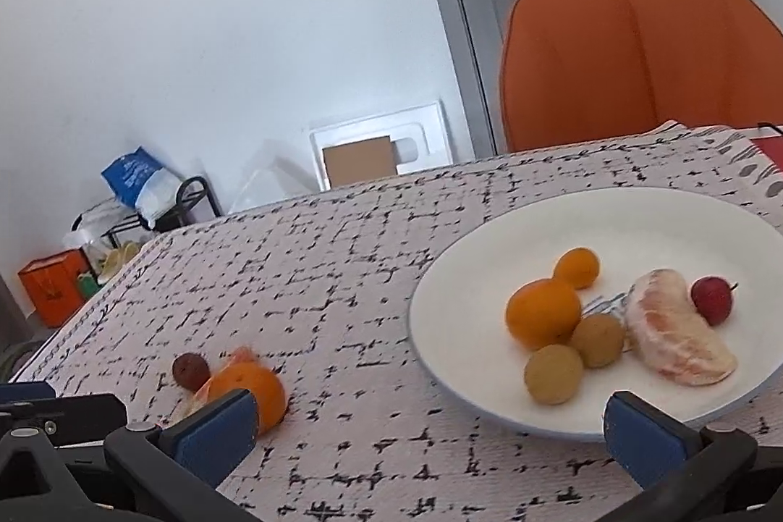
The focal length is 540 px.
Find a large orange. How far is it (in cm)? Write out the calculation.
Position in the image: (543, 310)
Endpoints: (505, 324), (580, 302)
Size in the image = √((580 - 505)² + (324 - 302)²) = 78 px
Physical size ≈ 3.9 cm
Depth = focal length × physical size / size in the image = 540 × 3.9 / 78 = 27.0 cm
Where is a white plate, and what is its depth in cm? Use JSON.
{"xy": [640, 232], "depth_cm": 32.0}
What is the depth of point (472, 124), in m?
1.743
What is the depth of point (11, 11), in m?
1.606
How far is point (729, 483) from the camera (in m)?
0.071
